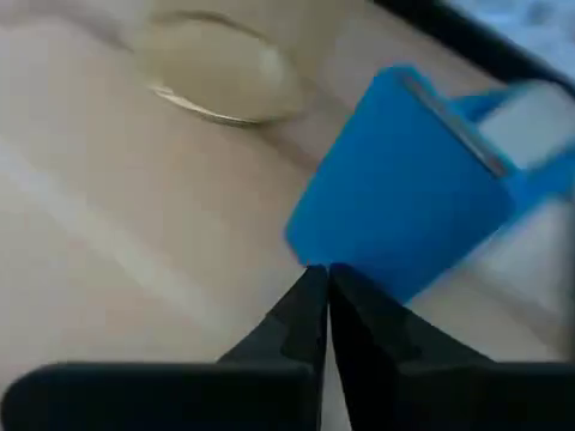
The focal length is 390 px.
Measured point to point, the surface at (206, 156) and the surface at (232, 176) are 12 mm apart.
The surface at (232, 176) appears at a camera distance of 141 mm.
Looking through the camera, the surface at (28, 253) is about 101 mm away.
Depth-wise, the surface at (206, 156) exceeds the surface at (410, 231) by 48 mm.
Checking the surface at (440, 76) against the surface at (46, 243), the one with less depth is the surface at (46, 243).
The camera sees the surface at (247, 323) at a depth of 110 mm.
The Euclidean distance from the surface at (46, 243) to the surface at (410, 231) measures 95 mm.
